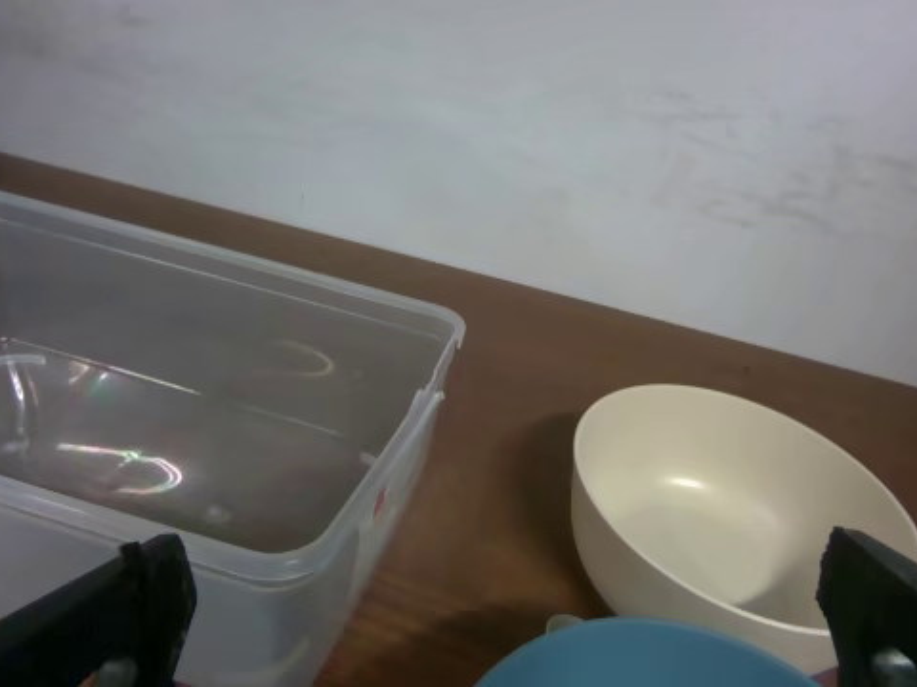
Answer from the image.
the container near [149, 384] offset left or right of the fingertips:
21.9 centimeters left
the container near [149, 384] along-axis distance ahead of gripper:
27.3 centimeters
